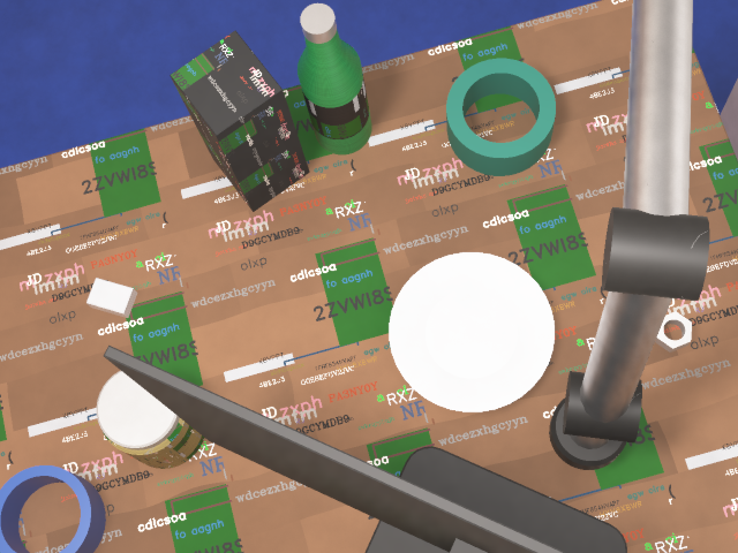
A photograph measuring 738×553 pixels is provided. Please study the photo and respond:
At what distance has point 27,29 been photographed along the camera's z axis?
90.56 inches

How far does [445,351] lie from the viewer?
1.178m

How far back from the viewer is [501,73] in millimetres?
1212

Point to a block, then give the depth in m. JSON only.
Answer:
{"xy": [112, 297], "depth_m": 1.204}

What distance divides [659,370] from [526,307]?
13.9 cm

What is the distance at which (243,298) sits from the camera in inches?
47.78

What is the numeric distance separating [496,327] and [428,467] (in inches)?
5.99

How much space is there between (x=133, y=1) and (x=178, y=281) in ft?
4.022

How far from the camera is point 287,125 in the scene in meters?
1.125

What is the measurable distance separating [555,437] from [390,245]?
255mm

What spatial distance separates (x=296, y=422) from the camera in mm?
1173

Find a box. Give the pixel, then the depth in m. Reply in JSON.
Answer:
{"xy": [242, 120], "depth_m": 1.061}

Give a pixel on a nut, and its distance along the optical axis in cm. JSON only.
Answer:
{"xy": [682, 325], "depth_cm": 116.0}

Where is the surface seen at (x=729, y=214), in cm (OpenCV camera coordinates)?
(35.7, -6.1, 120.1)

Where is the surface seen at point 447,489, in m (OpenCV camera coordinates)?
(0.074, 0.199, 1.133)

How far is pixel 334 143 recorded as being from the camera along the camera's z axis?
1.223 metres

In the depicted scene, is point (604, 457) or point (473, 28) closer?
point (604, 457)

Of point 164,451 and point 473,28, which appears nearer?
point 164,451

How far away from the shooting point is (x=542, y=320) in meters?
1.170

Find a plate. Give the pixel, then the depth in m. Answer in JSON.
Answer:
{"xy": [472, 332], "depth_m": 1.181}

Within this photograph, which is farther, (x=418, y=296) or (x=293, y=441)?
(x=418, y=296)
